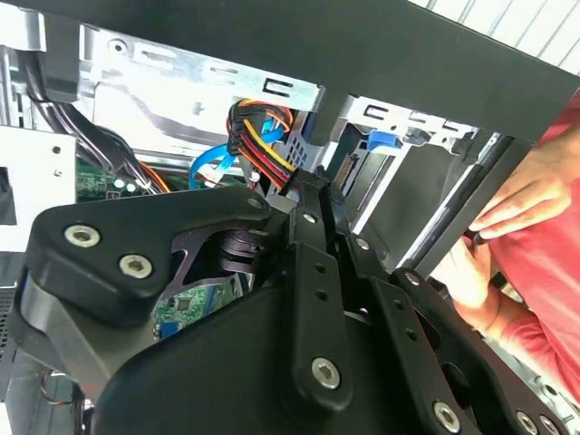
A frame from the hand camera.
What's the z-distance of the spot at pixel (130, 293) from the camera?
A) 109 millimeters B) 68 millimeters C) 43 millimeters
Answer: B
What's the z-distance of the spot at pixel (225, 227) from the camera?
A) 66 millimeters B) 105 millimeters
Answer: B
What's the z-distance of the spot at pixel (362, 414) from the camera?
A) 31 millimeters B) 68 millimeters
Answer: B
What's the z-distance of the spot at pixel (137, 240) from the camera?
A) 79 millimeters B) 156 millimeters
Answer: A
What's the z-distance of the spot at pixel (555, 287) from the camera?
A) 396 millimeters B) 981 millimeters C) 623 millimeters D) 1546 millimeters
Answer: C
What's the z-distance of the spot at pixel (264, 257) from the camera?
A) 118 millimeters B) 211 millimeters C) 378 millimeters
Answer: A
